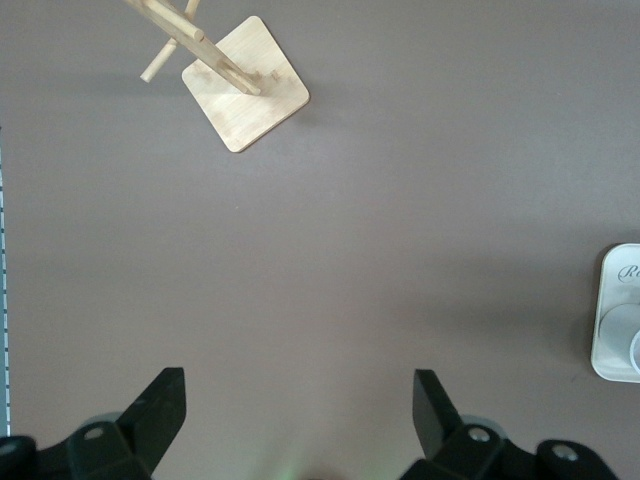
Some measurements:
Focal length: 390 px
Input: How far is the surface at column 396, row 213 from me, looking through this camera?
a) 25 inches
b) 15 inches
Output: a) 25 inches
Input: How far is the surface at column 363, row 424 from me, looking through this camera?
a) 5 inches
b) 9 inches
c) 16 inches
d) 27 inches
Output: d) 27 inches
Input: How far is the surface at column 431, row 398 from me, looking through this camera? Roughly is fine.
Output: 5 inches.
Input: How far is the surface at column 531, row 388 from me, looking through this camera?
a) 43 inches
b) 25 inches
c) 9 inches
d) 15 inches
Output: b) 25 inches
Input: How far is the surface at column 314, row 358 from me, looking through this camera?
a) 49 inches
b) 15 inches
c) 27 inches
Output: c) 27 inches
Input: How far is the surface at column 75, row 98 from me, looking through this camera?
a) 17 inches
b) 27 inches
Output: b) 27 inches
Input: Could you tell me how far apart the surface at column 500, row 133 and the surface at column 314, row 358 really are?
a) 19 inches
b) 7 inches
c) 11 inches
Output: a) 19 inches
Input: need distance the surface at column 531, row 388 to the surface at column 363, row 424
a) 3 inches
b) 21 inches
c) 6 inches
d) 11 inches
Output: d) 11 inches
